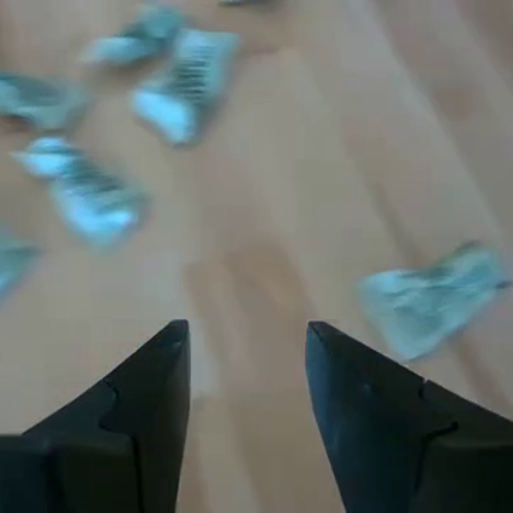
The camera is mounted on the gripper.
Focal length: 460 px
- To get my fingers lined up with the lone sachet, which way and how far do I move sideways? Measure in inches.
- 3.0 inches right.
